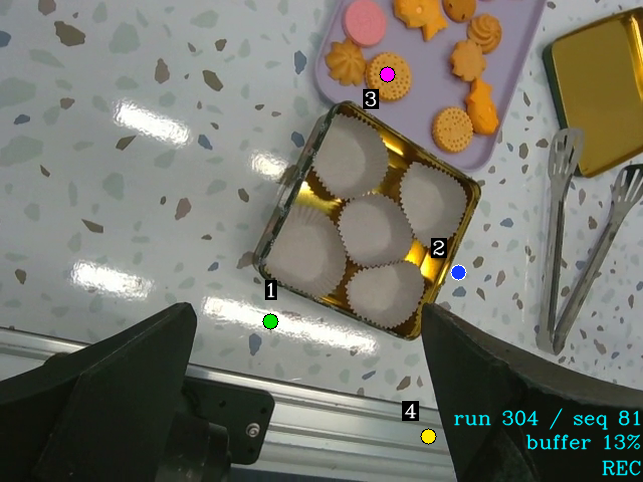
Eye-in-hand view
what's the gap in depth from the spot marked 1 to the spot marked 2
Roughly 6.6 cm farther from the camera.
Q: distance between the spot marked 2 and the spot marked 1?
I'd say 22.1 cm.
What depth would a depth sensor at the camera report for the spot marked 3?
The spot marked 3 sits about 38.9 cm away.
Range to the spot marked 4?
I'd estimate 44.9 cm.
